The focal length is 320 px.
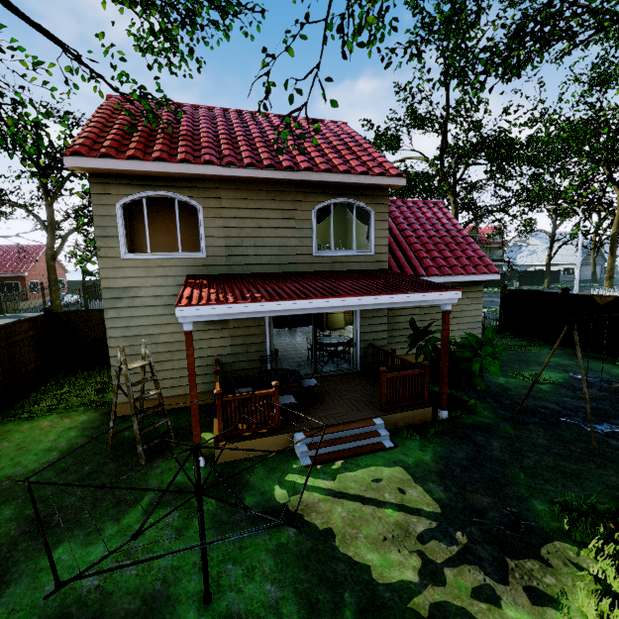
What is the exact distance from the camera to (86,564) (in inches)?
164

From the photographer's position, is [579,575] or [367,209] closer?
[579,575]

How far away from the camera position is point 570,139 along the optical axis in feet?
22.5

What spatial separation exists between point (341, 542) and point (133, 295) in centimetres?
712

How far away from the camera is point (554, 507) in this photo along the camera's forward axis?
4671 millimetres

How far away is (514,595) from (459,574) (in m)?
0.58

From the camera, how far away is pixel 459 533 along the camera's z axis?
446 centimetres

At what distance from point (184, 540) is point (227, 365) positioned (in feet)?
16.0

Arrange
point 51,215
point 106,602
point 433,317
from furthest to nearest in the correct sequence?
1. point 51,215
2. point 433,317
3. point 106,602

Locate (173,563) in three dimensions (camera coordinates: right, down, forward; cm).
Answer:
(-177, 330, 414)

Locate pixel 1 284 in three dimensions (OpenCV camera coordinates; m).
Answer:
(-32.49, -2.63, 33.60)

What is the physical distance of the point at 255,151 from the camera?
29.3 feet

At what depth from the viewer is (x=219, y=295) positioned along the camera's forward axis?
20.6 feet

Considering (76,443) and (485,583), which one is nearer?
(485,583)

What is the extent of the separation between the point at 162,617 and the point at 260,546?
1.28 m

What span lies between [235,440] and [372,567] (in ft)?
10.9

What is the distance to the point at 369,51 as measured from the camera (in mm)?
9171

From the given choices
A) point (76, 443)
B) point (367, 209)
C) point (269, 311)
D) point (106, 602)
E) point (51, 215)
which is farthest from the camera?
point (51, 215)

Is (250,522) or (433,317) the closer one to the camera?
(250,522)

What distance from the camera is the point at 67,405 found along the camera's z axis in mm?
9094

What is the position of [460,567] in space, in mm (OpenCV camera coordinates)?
(1886, 3235, 3956)

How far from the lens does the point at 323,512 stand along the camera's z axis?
491 centimetres

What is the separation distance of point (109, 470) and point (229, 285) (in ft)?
14.1
